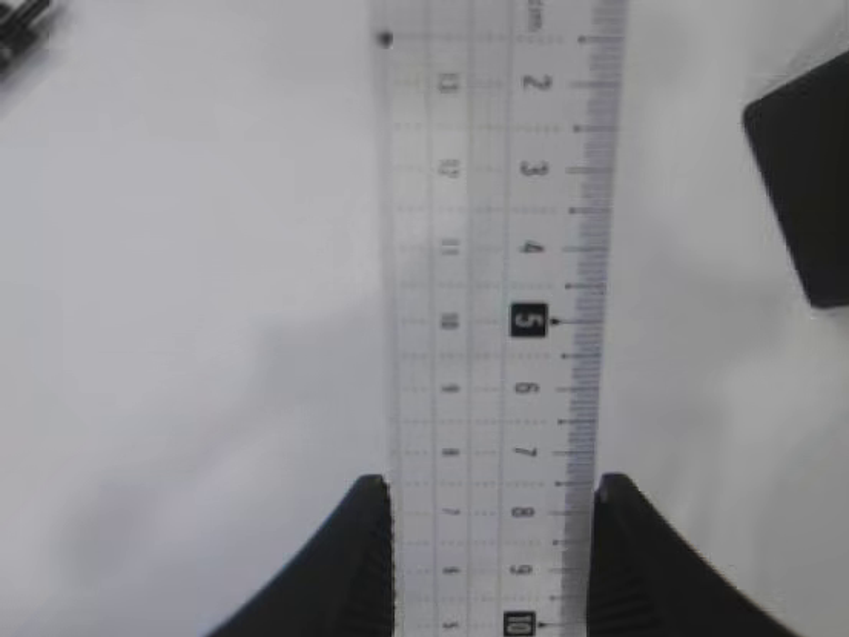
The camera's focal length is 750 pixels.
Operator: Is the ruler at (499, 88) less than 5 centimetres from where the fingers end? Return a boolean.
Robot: false
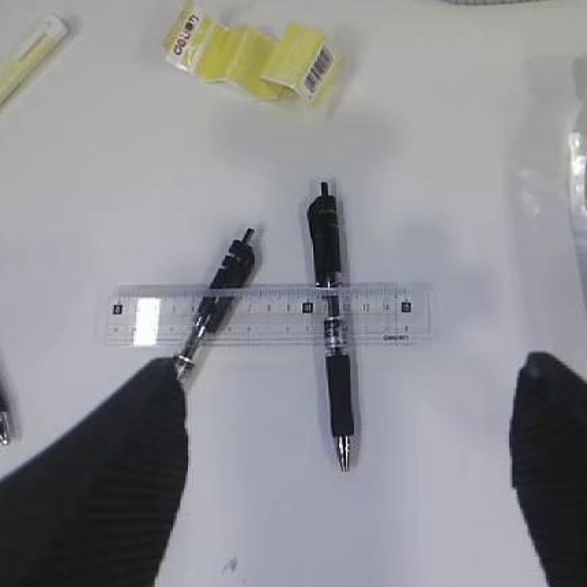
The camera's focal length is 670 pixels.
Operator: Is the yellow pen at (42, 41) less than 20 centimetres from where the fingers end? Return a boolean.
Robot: false
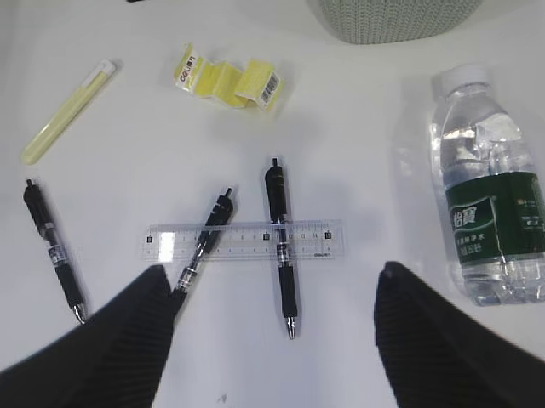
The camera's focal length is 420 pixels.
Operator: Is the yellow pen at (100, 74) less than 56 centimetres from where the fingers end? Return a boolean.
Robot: true
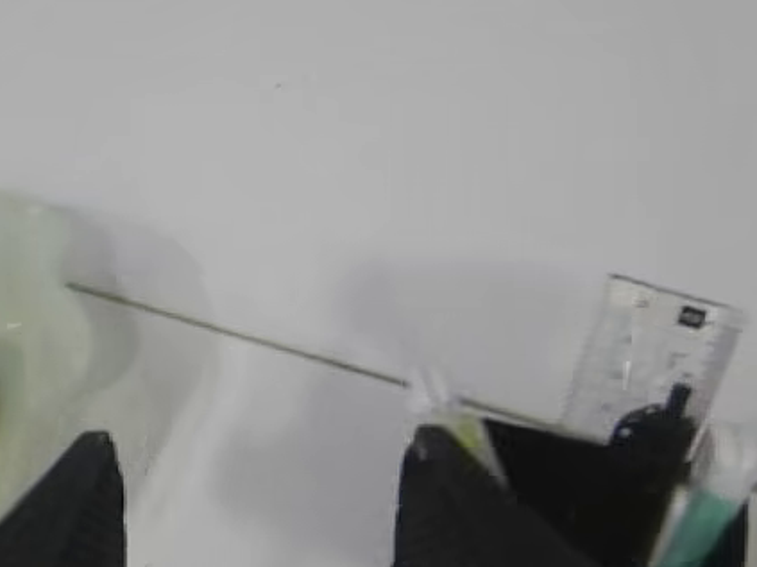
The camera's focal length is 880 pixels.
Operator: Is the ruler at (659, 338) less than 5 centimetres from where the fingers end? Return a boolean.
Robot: false
